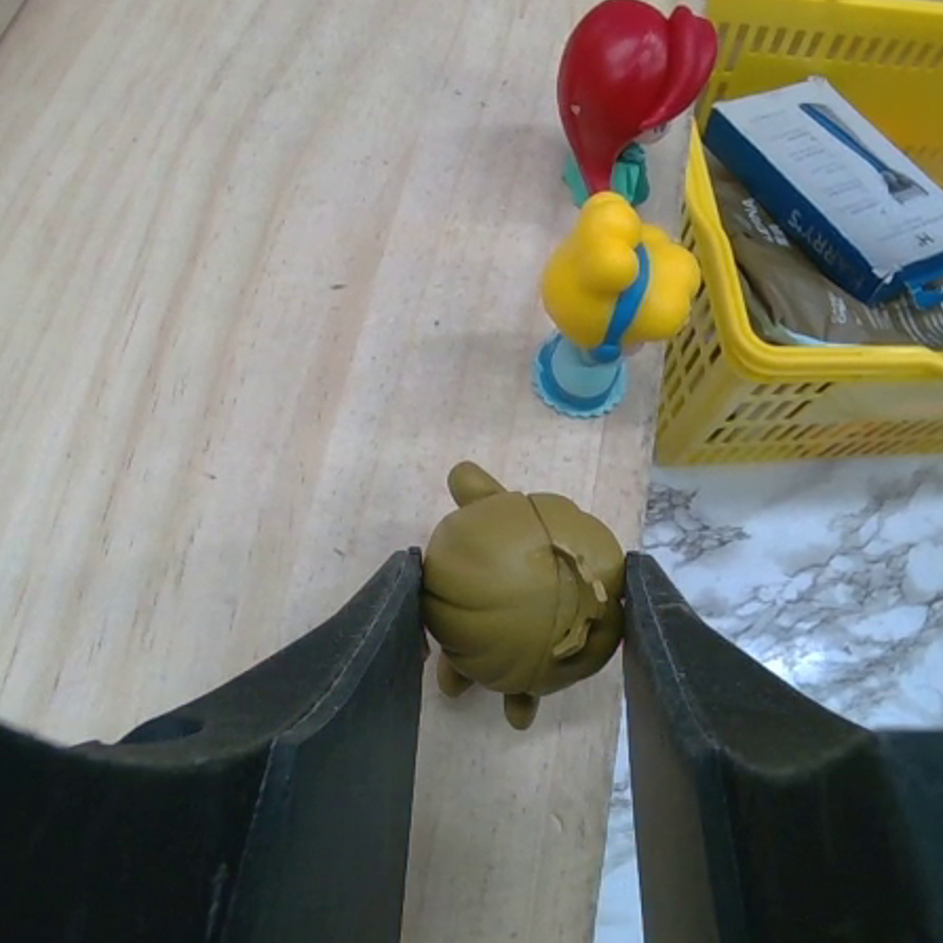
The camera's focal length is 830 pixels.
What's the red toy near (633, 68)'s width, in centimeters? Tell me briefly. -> 4.0 centimetres or so.
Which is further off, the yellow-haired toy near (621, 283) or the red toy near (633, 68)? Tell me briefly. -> The red toy lies farther out.
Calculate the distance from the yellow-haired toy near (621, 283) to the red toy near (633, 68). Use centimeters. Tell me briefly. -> Roughly 6.3 centimetres.
